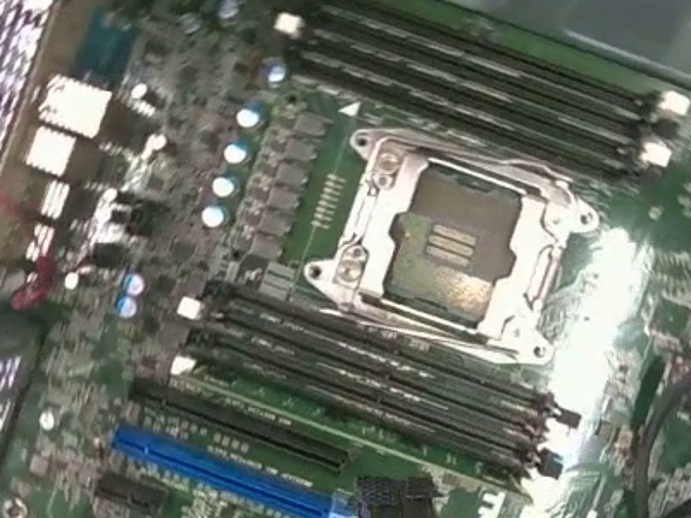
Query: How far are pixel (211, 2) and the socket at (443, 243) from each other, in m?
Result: 0.136 m
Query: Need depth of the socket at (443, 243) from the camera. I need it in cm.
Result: Looks like 26.8 cm.
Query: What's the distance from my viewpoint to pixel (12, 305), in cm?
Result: I'd say 27.3 cm.
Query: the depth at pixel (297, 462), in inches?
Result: 10.8 in from the camera.
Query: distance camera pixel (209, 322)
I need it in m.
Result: It's about 0.268 m away.
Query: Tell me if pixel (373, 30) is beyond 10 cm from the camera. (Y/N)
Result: Y
